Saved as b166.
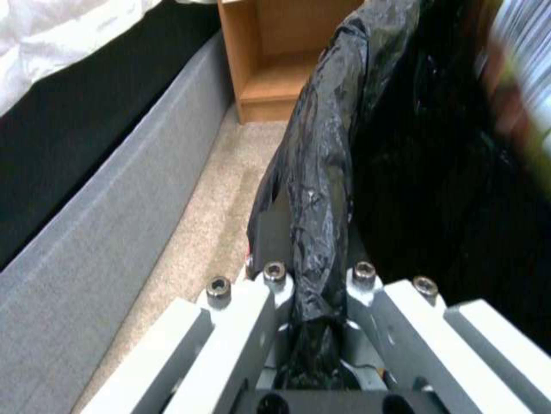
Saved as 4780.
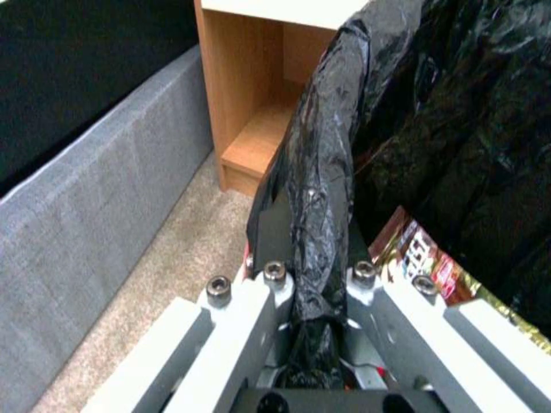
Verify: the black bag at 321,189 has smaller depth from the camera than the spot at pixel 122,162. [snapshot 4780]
Yes
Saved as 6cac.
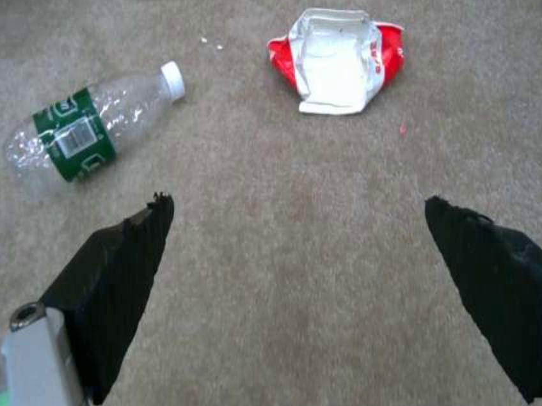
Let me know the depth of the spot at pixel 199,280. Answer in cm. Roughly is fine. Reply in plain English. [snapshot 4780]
49 cm from the camera.
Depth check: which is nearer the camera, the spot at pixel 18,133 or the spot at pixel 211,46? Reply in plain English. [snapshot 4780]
The spot at pixel 18,133.
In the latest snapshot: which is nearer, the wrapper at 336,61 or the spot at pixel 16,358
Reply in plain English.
I'd say the spot at pixel 16,358.
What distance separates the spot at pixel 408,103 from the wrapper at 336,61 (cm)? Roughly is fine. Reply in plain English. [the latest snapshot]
It's about 9 cm.
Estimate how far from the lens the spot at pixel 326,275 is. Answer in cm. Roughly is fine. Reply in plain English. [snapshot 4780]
The spot at pixel 326,275 sits about 9 cm away.
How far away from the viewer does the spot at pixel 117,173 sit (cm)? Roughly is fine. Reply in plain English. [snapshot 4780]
I'd say 43 cm.
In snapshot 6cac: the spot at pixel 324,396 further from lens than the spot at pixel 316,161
No
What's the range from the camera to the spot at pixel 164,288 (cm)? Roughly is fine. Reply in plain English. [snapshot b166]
I'd estimate 57 cm.
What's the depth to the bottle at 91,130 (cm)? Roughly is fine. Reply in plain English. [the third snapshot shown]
Estimated at 32 cm.
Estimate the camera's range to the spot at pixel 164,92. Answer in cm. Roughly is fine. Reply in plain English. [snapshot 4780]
Roughly 51 cm from the viewpoint.
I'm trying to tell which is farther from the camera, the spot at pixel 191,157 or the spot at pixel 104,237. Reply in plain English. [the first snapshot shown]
The spot at pixel 191,157 is the more distant one.
